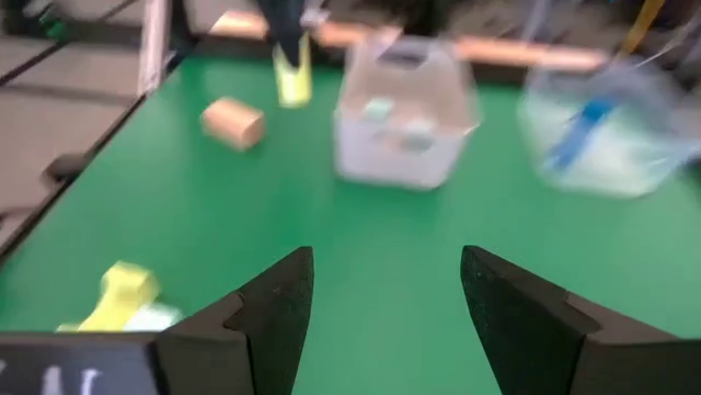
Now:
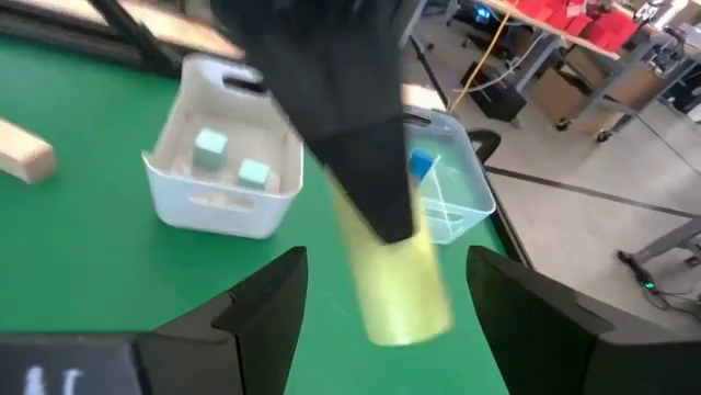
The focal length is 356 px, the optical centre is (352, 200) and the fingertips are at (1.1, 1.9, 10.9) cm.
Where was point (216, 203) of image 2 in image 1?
[394, 148]
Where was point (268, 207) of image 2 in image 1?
[444, 147]
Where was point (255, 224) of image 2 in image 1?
[428, 169]
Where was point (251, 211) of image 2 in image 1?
[426, 152]
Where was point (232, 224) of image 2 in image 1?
[407, 171]
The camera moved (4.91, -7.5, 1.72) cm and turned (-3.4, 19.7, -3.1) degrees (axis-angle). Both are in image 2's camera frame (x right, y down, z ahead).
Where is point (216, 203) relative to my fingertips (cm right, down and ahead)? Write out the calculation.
Match in image 1: (394, 148)
Lens distortion: small
With the camera's turn undone = (394, 148) rotated by (3.4, -19.7, 3.1) degrees = (273, 124)
Parallax in y = 124 − 203 = -79 px
Pixels from centre = 124 − 200 = -76 px
Depth = (focal length × move down − pixels from centre × move ahead) ÷ parallax = (356 × (-7.5) − (-76) × 1.72) ÷ (-79) = (-2670 − (-130.72)) ÷ (-79) = -2539.28 ÷ (-79) = 32.1 cm
Right of the camera = (x − centre x) × depth ÷ focal length = (216 − 352) × 32.1 ÷ 356 = -12.3 cm
Down from the camera = (y − centre y) × depth ÷ focal length = (203 − 200) × 32.1 ÷ 356 = 0.3 cm
Offset = (right, down, depth) − fingertips = (-12.3, 0.3, 32.1) − (1.1, 1.9, 10.9) = (-13.4, -1.6, 21.2) cm
Between the fingers? no
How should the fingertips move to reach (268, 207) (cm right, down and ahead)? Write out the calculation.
Match in image 1: (444, 147)
Lens distortion: small
With the camera's turn undone = (444, 147) rotated by (3.4, -19.7, 3.1) degrees = (323, 129)
Parallax in y = 129 − 207 = -78 px
Pixels from centre = 129 − 200 = -71 px
Depth = (focal length × move down − pixels from centre × move ahead) ÷ parallax = (356 × (-7.5) − (-71) × 1.72) ÷ (-78) = (-2670 − (-122.12)) ÷ (-78) = -2547.88 ÷ (-78) = 32.7 cm
Right of the camera = (x − centre x) × depth ÷ focal length = (268 − 352) × 32.7 ÷ 356 = -7.7 cm
Down from the camera = (y − centre y) × depth ÷ focal length = (207 − 200) × 32.7 ÷ 356 = 0.6 cm
Offset = (right, down, depth) − fingertips = (-7.7, 0.6, 32.7) − (1.1, 1.9, 10.9) = (-8.8, -1.3, 21.8) cm
Between the fingers? no
